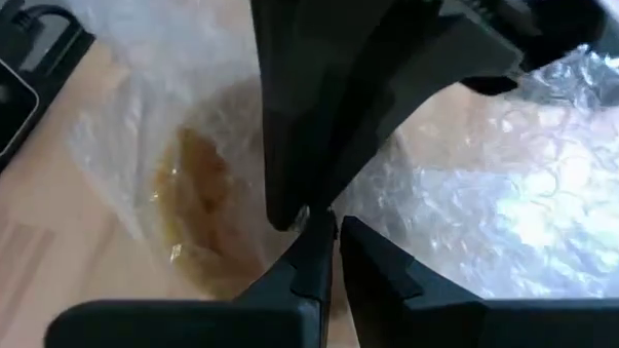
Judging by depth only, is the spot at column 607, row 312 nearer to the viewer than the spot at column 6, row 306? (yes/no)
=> Yes.
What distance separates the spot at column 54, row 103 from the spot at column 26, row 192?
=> 5.2 cm.
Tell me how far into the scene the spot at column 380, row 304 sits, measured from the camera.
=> 6.7 cm.
